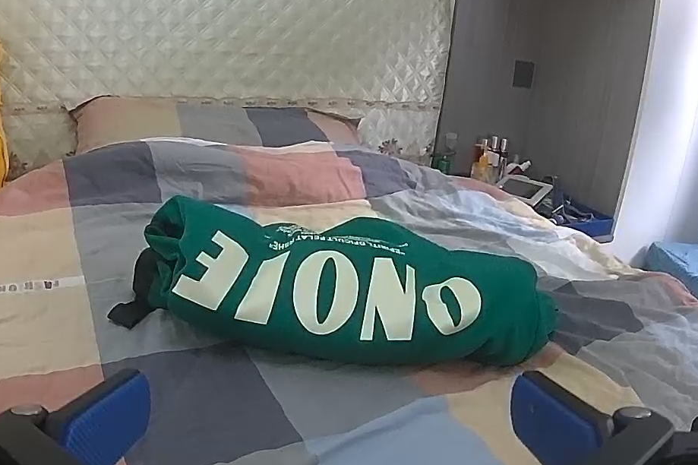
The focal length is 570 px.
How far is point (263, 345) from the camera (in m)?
0.616
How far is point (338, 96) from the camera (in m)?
1.467
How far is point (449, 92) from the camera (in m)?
1.640
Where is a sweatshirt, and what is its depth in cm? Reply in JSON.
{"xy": [345, 295], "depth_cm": 63.2}
